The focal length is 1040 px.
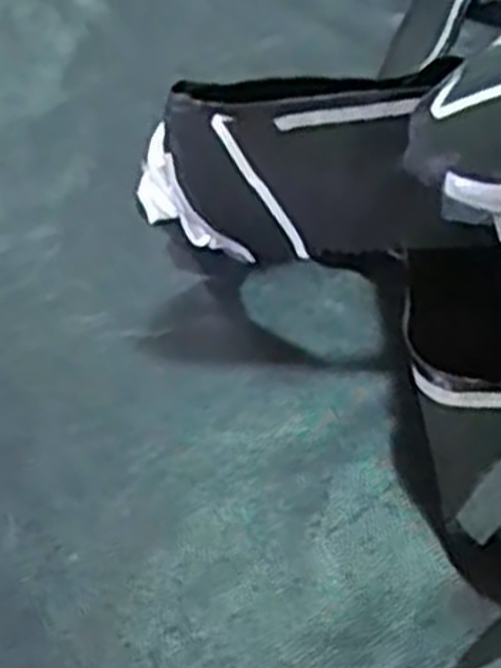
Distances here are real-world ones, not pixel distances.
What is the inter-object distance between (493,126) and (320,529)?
16.3 cm

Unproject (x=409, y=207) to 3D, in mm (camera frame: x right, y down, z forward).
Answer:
(66, -53, 451)

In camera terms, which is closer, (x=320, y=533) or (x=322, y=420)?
(x=320, y=533)

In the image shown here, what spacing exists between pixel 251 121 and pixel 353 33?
0.934ft

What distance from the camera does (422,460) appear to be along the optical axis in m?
0.42

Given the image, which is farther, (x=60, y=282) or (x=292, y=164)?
(x=60, y=282)

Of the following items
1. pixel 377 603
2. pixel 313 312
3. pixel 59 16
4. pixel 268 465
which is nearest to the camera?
pixel 377 603

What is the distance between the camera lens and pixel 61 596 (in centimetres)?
37.2

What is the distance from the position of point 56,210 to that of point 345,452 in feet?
0.72

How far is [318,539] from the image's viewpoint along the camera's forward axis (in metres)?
0.39

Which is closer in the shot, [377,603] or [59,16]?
[377,603]

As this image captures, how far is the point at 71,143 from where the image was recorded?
1.943 ft

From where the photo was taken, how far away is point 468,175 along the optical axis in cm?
39.7

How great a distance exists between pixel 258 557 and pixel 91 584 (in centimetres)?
6.3

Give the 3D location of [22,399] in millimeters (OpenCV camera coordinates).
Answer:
(-100, 29, 444)

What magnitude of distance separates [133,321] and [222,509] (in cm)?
11.7

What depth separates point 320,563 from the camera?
1.266ft

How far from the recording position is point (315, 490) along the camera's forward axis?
1.346 ft

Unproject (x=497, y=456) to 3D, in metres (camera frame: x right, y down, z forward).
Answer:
(0.087, 0.044, 0.380)

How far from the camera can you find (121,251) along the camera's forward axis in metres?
0.52

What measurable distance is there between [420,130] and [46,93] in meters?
0.30

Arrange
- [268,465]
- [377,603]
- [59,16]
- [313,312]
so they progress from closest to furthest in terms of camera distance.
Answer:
1. [377,603]
2. [268,465]
3. [313,312]
4. [59,16]

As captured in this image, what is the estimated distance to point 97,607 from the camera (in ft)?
1.21
